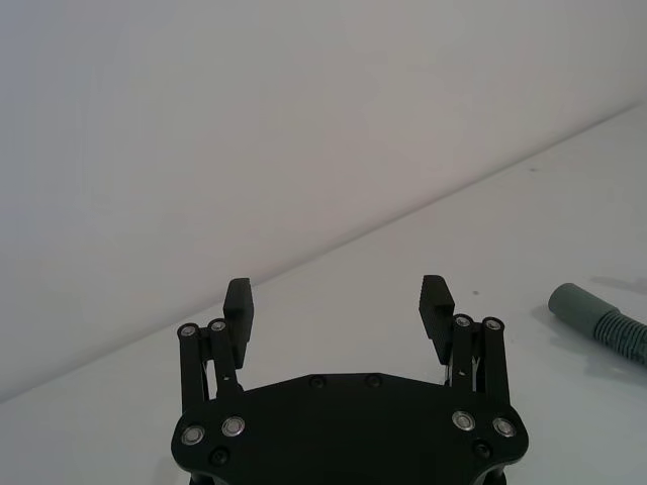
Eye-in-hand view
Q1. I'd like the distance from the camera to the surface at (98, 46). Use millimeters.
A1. Roughly 291 mm

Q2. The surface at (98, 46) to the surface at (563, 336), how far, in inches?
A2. Roughly 16.0 in

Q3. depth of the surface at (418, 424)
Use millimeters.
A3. Roughly 94 mm

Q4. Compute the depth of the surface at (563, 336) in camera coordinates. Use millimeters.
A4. Roughly 292 mm

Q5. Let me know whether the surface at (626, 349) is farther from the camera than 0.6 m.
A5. Nope

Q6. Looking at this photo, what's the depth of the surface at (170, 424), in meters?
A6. Roughly 0.305 m

